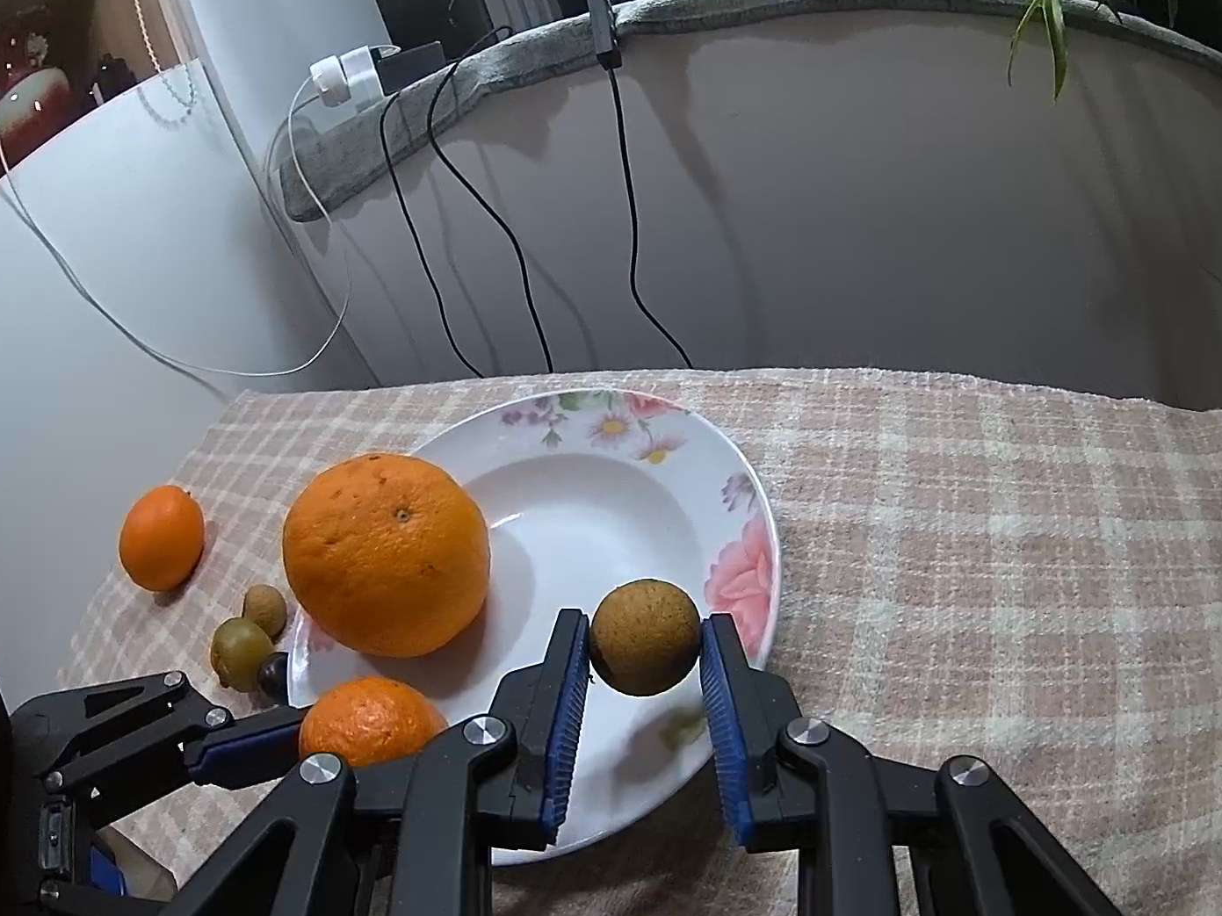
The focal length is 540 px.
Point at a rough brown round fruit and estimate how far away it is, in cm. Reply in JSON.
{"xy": [647, 649], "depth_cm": 11.1}
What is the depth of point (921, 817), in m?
0.062
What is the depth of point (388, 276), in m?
0.513
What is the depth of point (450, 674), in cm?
17.8
